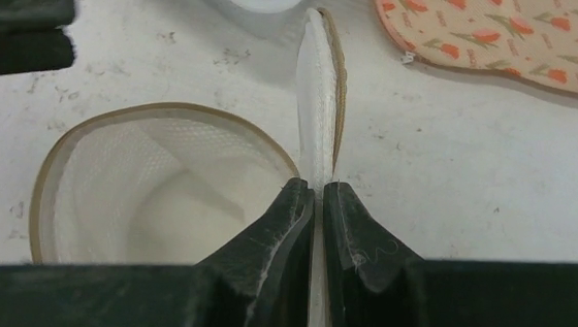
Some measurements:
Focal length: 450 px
The spot at pixel [264, 79] vs the spot at pixel [354, 205], which is nearer the lens?
=> the spot at pixel [354, 205]
The spot at pixel [257, 38] vs the spot at pixel [192, 260], which is nearer the lens?
=> the spot at pixel [192, 260]
How far away does the spot at pixel [442, 140] sit from the point where this was shot in centimeters?
=> ~43.8 cm
Find the depth of the spot at pixel [576, 59]. Measure in centimeters.
=> ~44.2 cm
How far would I have to move to get from the spot at pixel [576, 59] to the spot at pixel [442, 140] in a straight line in centimeters?
=> ~17.4 cm
Is the spot at pixel [356, 173] in excess of 98 cm from the lens?
=> no
How far is the spot at pixel [264, 79] located from the spot at pixel [354, 205] in centimeters?
=> ~35.1 cm
